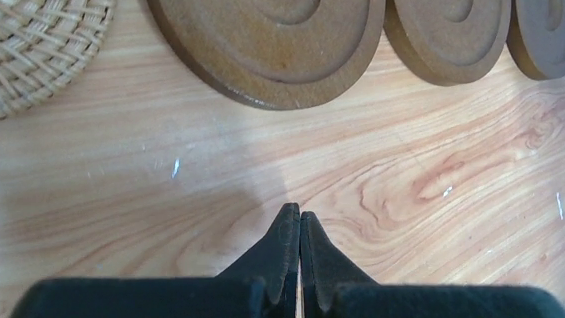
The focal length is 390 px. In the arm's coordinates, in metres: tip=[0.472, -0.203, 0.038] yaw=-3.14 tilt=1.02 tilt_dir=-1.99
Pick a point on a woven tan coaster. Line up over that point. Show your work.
Woven tan coaster: pixel (35, 4)
Where the gripper would land: (270, 211)
Error right in the picture ≈ -0.087 m
Error up in the picture ≈ 0.064 m
Picture right, in the arm's axes = (cos(yaw), sin(yaw)) = (cos(-3.14), sin(-3.14)) = (-1.000, -0.002)
Picture up, in the arm's axes = (-sin(yaw), cos(yaw)) = (0.002, -1.000)
Move = error right · picture right + error up · picture up = -0.087 · (-1.000, -0.002) + 0.064 · (0.002, -1.000) = (0.087, -0.064) m
Goal = tip + move = (0.472, -0.203) + (0.087, -0.064) = (0.559, -0.267) m
Distance to move = √(0.087² + (-0.064)²) = 0.108 m
Already lined up (within 0.02 m)? 0.108 ≥ 0.02, so no
